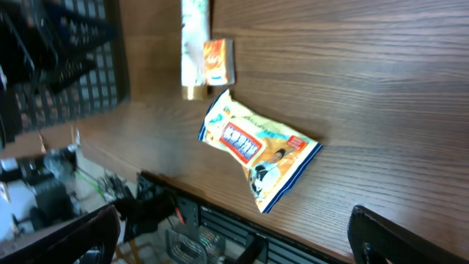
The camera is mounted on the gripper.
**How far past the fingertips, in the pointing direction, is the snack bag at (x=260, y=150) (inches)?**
~9.9 in

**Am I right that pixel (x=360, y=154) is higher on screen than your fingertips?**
yes

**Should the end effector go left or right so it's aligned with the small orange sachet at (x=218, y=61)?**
left

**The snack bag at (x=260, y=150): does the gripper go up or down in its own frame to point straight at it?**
down

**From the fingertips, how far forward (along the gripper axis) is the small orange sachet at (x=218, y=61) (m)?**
~0.345 m

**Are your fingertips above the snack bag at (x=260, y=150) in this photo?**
no

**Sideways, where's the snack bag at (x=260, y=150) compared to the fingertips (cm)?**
4.2 cm right

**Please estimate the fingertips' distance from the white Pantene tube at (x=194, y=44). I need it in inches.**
~14.9 in

